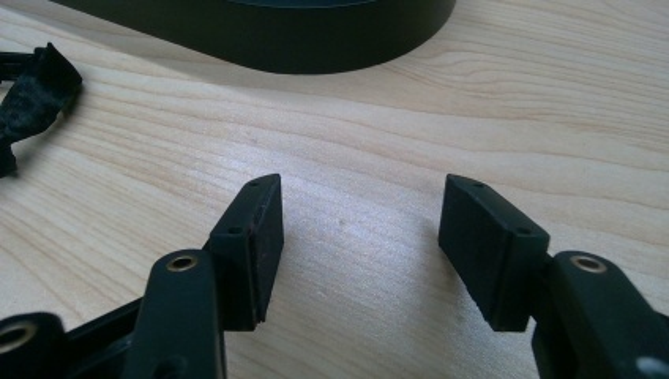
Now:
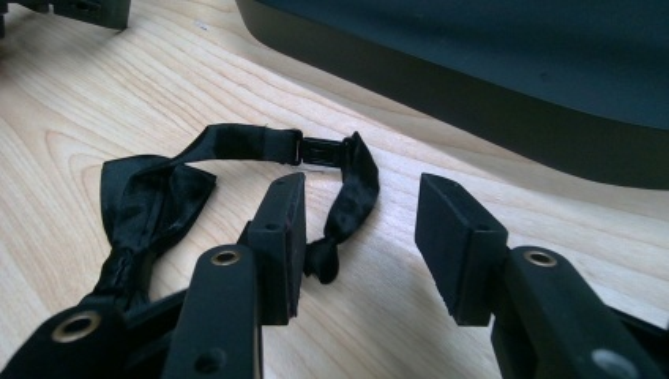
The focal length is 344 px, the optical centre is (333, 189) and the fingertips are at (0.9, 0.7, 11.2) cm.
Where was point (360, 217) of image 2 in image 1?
[39, 116]
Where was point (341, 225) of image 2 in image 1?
[11, 121]
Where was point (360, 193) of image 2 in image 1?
[37, 92]
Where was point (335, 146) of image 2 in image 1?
[27, 58]
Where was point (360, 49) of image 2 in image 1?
out of view
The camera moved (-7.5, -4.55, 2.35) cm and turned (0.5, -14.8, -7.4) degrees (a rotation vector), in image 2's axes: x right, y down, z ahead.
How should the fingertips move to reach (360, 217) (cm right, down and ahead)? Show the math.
In image 1: (39, 116)
Lens distortion: small
With the camera's turn undone = (39, 116) rotated by (-0.5, 14.8, 7.4) degrees = (177, 104)
Parallax in x = 177 - 360 = -183 px
Pixels from centre = 177 - 333 = -156 px
Depth = (focal length * move right - pixels from centre * move ahead) / parallax = (344 * (-7.5) - (-156) * 2.35) / (-183) = (-2580 - (-366.6)) / (-183) = -2213.4 / (-183) = 12.1 cm
Right of the camera = (x - centre x) * depth / focal length = (360 - 333) * 12.1 / 344 = 0.9 cm
Down from the camera = (y - centre y) * depth / focal length = (217 - 189) * 12.1 / 344 = 1.0 cm
From the fingertips = (right, down, depth) - fingertips = (0.9, 1.0, 12.1) - (0.9, 0.7, 11.2) = (0.0, 0.3, 0.9) cm
Would the fingertips close on that exact spot? maybe
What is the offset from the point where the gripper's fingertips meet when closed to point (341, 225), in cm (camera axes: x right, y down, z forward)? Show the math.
In image 1: (11, 121)
Lens distortion: small
With the camera's turn undone = (11, 121) rotated by (-0.5, 14.8, 7.4) degrees = (157, 106)
Parallax in x = 157 - 341 = -184 px
Pixels from centre = 157 - 333 = -176 px
Depth = (focal length * move right - pixels from centre * move ahead) / parallax = (344 * (-7.5) - (-176) * 2.35) / (-184) = (-2580 - (-413.6)) / (-184) = -2166.4 / (-184) = 11.8 cm
Right of the camera = (x - centre x) * depth / focal length = (341 - 333) * 11.8 / 344 = 0.3 cm
Down from the camera = (y - centre y) * depth / focal length = (225 - 189) * 11.8 / 344 = 1.2 cm
From the fingertips = (right, down, depth) - fingertips = (0.3, 1.2, 11.8) - (0.9, 0.7, 11.2) = (-0.6, 0.5, 0.6) cm
Would the fingertips close on that exact spot? yes
